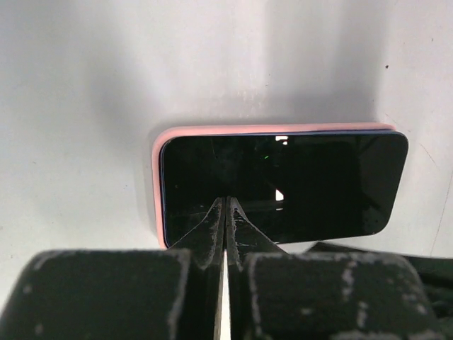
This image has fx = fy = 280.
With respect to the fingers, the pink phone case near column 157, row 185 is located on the left.
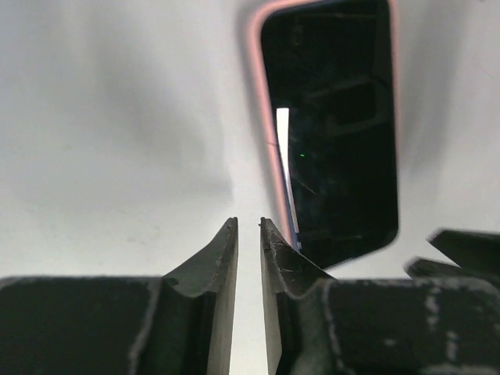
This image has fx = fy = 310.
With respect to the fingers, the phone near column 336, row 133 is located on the right.
